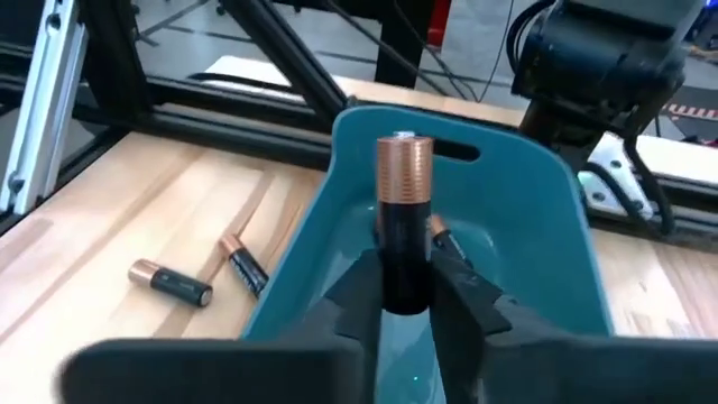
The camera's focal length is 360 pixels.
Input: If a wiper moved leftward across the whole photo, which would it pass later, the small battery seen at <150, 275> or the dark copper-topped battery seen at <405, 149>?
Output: the small battery
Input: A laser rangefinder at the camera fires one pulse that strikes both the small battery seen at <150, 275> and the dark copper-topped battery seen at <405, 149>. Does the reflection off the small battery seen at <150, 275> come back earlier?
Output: no
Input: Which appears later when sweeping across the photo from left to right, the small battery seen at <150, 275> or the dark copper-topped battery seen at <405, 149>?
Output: the dark copper-topped battery
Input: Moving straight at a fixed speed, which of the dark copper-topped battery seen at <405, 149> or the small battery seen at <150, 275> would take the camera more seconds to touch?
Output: the small battery
